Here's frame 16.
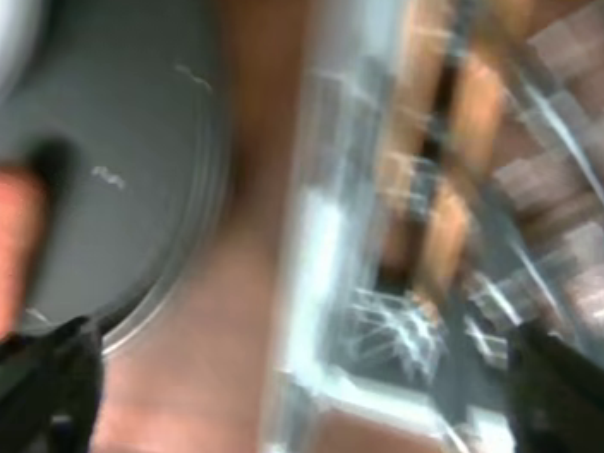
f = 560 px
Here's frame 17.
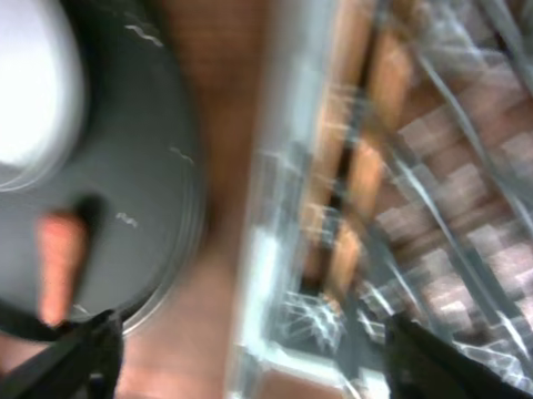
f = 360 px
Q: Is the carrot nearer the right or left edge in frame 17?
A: left
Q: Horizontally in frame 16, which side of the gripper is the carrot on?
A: left
